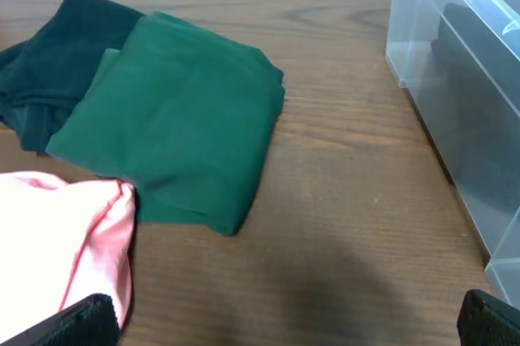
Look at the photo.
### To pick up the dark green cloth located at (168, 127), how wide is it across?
12.5 cm

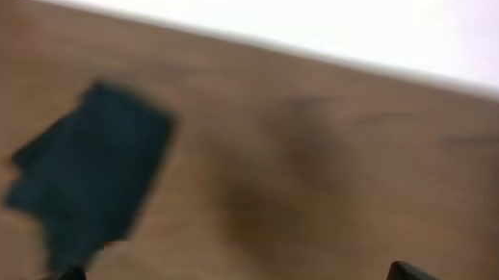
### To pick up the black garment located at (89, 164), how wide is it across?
17.7 cm

